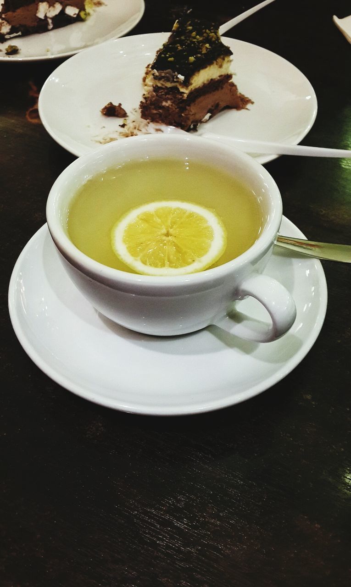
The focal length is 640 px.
Operator: longest dimension the second white plate at x=125, y=87
[centimetres] Digits only.
Robot: 21.0
Operator: How long does the lemon slice at x=168, y=238 measure from end to end, in centimetres? Digits only.
Robot: 5.4
Operator: how wide would u say the white saucer at x=147, y=357 is
[centimetres] Digits only.
Robot: 12.8
Operator: Does the white teacup at x=187, y=289 fit in 20 cm of space side to side? Reply YES or NO.
Robot: YES
Operator: What's farther from the viewpoint: the slice of cake at x=190, y=77 or the lemon slice at x=168, y=238?
Robot: slice of cake
Operator: In terms of depth, which comes first from the camera: the white teacup at x=187, y=289 or the second white plate at x=125, y=87?
Robot: white teacup
